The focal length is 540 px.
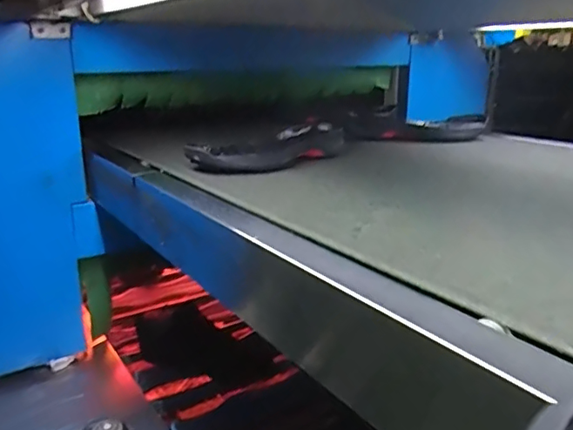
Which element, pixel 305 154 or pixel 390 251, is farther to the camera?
pixel 305 154

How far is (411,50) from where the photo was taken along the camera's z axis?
4.477 ft

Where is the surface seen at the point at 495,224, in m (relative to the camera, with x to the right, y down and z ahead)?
(0.227, 0.010, 0.589)

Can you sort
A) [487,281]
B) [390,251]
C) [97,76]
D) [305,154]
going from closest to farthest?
[487,281]
[390,251]
[305,154]
[97,76]

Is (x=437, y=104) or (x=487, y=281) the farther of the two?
(x=437, y=104)

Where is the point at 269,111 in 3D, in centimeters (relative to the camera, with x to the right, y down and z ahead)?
(-4.2, -25.3, 133.0)

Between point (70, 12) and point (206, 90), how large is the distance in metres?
0.382

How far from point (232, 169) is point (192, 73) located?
16.46 inches

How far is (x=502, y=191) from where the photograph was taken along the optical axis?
0.722 metres

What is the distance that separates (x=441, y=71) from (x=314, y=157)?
739mm

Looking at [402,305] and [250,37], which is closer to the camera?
[402,305]

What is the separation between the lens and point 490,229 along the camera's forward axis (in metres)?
0.574

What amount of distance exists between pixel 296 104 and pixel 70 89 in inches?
21.15

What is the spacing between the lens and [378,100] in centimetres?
143.1

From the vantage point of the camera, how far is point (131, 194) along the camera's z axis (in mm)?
771

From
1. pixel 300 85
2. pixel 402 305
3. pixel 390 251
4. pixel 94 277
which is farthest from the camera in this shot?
pixel 300 85

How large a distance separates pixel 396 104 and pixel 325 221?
904 millimetres

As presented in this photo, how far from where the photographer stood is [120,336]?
129.4 cm

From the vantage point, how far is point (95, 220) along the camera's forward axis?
1.076 meters

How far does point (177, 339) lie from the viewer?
1.124 metres

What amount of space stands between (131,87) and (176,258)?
1.513 feet

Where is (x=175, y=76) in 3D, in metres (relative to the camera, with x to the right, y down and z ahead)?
(-0.227, -0.285, 1.109)

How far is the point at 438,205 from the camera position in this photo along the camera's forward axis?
65.3 centimetres
